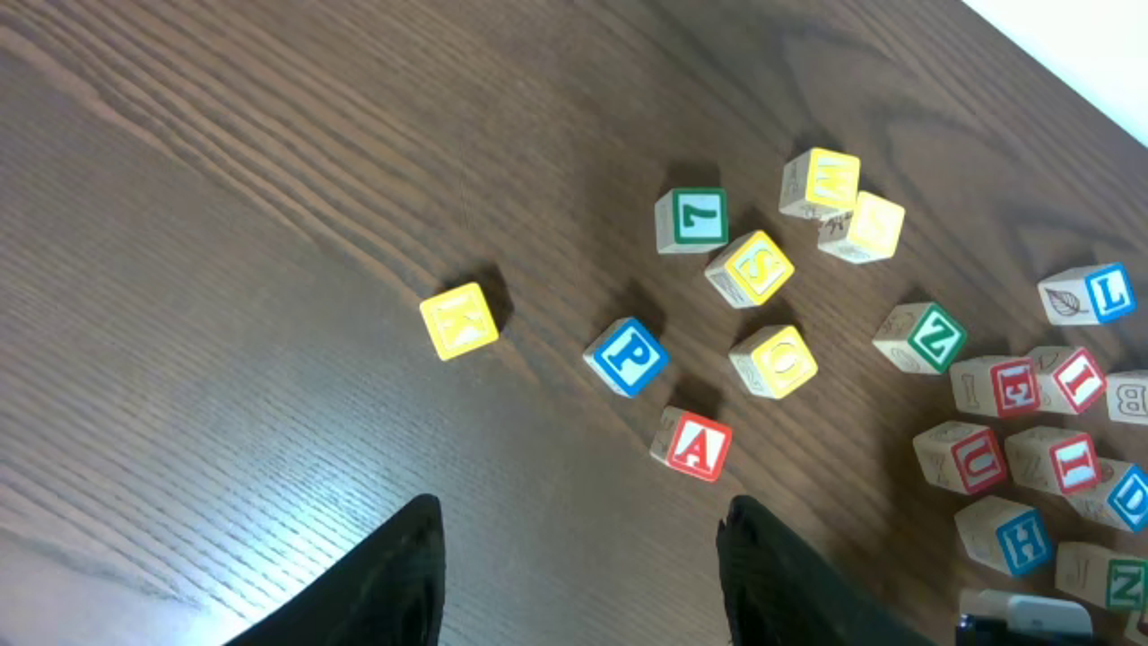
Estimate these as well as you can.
Which direction, as seen by the camera, would carry the wooden block at pixel column 1086, row 295 toward the yellow block at pixel column 456, row 313 rather than away from it: left or right?
[a] right
[b] left
Answer:
b
On a slide of this picture viewed from its reverse side, which way from the wooden block at pixel column 1086, row 295 is the blue-lettered cube at pixel column 628, row 357, right or left?
[a] right
[b] left
Answer:
a
